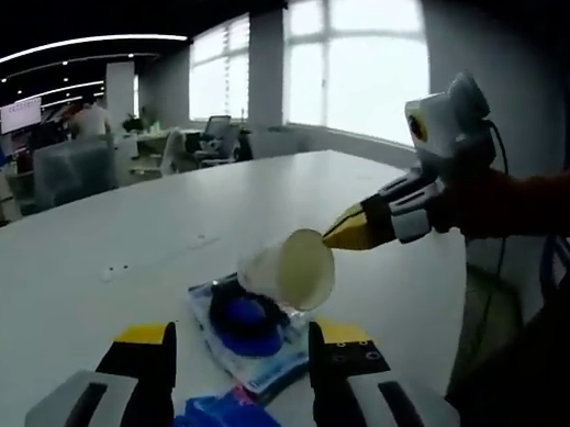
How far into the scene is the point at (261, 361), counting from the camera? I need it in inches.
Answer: 10.3 in
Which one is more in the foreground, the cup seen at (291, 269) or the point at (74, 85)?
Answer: the cup seen at (291, 269)
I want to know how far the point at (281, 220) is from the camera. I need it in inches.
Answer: 25.7 in
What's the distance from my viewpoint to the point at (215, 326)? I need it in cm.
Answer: 30.2 cm
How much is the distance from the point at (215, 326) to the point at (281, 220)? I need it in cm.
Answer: 39.0 cm
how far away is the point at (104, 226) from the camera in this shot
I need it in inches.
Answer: 21.0 in
